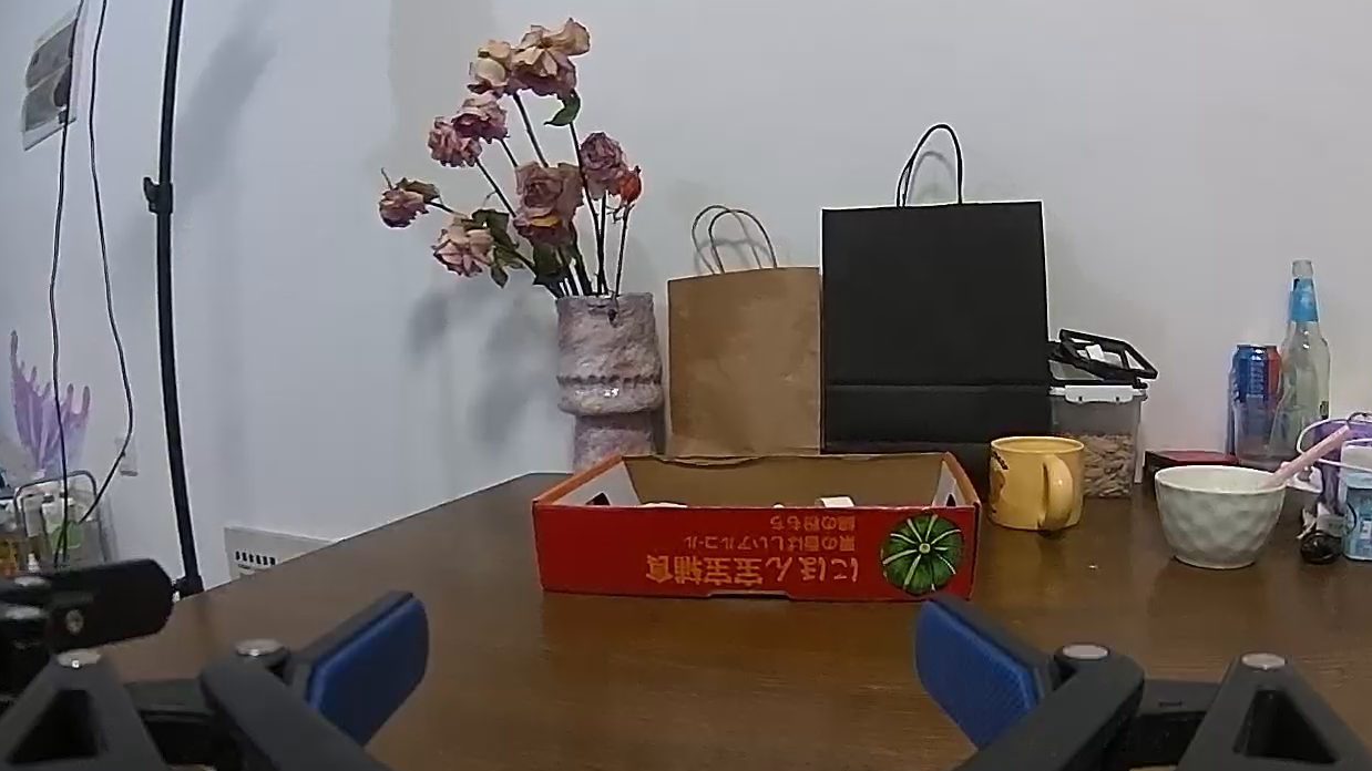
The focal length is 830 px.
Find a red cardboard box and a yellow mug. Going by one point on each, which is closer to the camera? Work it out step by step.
Red cardboard box: at (757, 552), depth: about 57.1 cm
Yellow mug: at (1034, 482), depth: about 70.4 cm
Comparison: 57.1 < 70.4
Closer to the camera: red cardboard box
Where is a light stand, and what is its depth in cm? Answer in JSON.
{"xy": [163, 232], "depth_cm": 98.1}
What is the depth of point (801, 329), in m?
0.95
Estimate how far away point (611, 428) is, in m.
1.01
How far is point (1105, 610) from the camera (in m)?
0.50
